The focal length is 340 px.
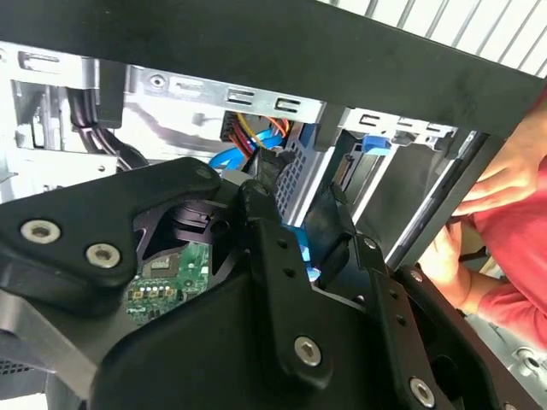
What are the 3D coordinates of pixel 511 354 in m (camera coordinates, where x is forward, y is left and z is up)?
(2.050, -1.466, -0.922)

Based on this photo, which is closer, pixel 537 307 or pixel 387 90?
pixel 387 90

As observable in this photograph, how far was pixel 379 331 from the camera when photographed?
79 millimetres

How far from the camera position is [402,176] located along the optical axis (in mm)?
270

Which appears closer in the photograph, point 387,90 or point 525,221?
point 387,90

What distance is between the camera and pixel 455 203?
23.1 cm

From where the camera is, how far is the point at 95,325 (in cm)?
6.3

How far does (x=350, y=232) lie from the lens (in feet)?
0.41

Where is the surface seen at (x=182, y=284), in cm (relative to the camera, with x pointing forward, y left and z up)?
(42.8, 11.3, -10.2)

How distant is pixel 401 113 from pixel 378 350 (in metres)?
0.13

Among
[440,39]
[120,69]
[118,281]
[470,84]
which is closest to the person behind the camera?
[118,281]

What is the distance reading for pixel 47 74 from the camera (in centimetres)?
11.3

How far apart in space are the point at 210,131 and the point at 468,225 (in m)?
0.66

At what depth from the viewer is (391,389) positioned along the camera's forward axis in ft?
0.21

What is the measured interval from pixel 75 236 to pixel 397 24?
354 millimetres

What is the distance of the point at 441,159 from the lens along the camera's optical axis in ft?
0.73

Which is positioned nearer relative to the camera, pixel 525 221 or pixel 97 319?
pixel 97 319

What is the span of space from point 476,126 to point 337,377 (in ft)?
0.59

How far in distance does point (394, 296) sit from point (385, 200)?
209 mm

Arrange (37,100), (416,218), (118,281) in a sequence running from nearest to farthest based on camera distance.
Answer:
(118,281)
(37,100)
(416,218)

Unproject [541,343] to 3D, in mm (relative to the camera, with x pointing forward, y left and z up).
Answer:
(616, -495, -258)

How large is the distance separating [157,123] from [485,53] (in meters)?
0.37

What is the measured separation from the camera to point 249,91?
139 millimetres
